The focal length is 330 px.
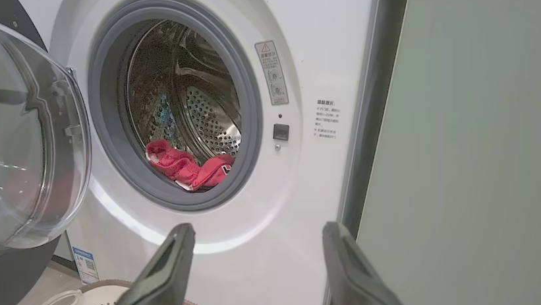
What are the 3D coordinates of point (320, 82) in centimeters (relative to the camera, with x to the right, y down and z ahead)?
(6.3, -8.5, 43.0)

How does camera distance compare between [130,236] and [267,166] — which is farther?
[130,236]

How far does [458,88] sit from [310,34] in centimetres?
18.4

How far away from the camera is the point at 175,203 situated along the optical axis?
600 millimetres

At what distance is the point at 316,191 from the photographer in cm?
46.8

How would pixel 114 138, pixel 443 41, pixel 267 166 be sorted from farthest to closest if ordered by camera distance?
pixel 114 138 > pixel 267 166 > pixel 443 41

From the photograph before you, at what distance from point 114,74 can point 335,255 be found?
2.032ft

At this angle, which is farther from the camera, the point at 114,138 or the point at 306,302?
the point at 114,138

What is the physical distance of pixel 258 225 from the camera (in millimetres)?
533

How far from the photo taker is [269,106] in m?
0.484

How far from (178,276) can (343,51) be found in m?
0.379

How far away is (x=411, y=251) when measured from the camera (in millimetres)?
456

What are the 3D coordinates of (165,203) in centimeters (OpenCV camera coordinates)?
(-20.4, 9.7, 60.8)

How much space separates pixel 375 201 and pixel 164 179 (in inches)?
16.77

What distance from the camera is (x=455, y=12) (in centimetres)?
37.7

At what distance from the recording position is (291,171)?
49.1 centimetres

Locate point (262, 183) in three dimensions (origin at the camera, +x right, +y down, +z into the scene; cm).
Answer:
(-1.3, 5.1, 52.0)

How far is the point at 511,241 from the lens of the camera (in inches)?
16.09

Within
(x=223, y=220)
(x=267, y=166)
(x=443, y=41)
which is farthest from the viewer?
(x=223, y=220)

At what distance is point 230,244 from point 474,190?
37.8 cm

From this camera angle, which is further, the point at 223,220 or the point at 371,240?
the point at 223,220

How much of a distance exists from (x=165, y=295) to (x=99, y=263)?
2.563ft

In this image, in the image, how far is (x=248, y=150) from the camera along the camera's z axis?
1.676 feet
